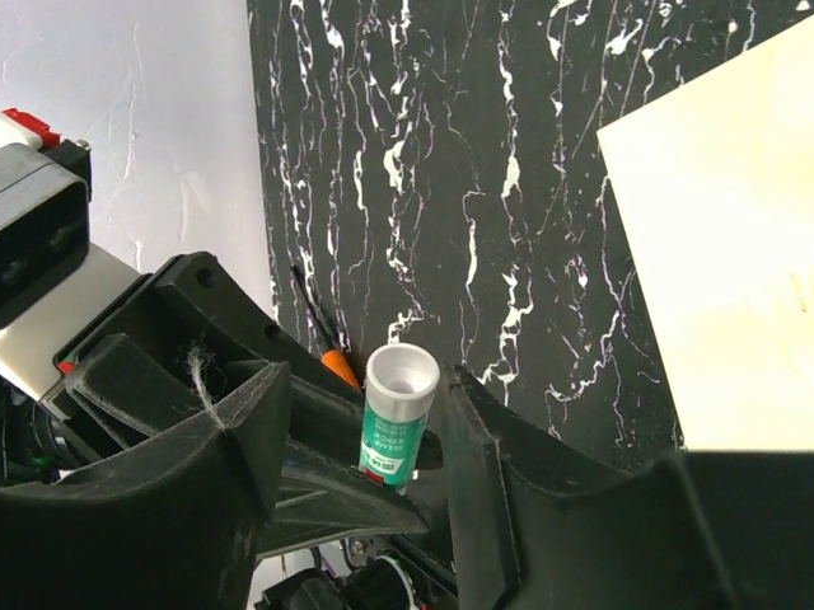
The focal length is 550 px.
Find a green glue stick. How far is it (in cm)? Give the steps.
Position in the image: (403, 367)
Endpoints: (365, 406), (426, 423)
Span in pixels = sqrt((426 - 365)^2 + (423 - 406)^2) = 63 px
Actual span ≈ 1.8 cm
Depth = focal length * actual span / span in pixels = 550 * 1.8 / 63 = 15.7 cm
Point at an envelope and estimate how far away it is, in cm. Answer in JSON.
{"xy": [785, 311], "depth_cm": 25.1}
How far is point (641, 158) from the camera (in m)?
0.291
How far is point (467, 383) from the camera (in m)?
0.122
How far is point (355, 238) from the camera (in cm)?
52.3
